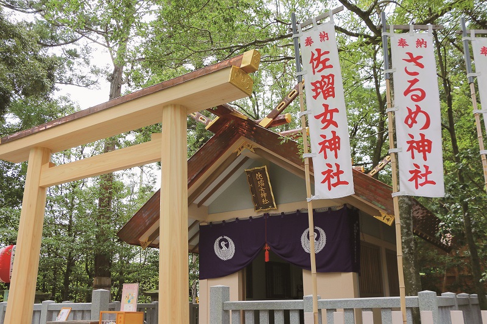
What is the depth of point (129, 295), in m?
5.84
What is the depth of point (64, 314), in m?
6.95
